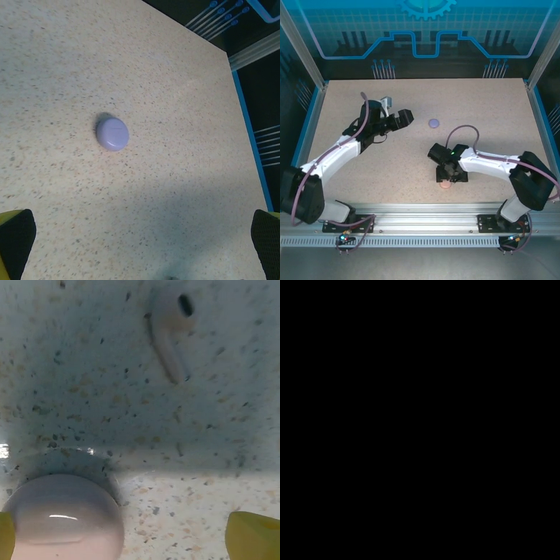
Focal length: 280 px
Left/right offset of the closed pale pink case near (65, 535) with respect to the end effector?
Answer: 20 millimeters to the left
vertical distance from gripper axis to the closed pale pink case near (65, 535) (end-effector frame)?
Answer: 9 millimeters down
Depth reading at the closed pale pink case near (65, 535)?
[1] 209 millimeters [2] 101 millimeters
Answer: 2
